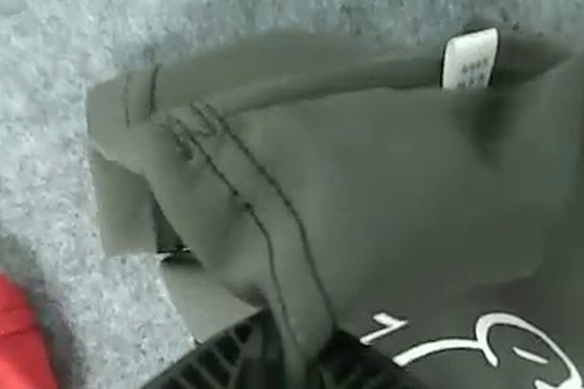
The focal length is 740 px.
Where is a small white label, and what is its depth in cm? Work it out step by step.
Pixel: (470, 56)
Edge pixels: (470, 35), (470, 87)
Size in the image = 87 - 35 = 52 px
Real size ≈ 1.2 cm
Distance = focal length × real size / size in the image = 740 × 1.2 / 52 = 17.1 cm
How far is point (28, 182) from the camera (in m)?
0.21
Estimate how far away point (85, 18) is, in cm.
20.4
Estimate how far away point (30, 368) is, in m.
0.20
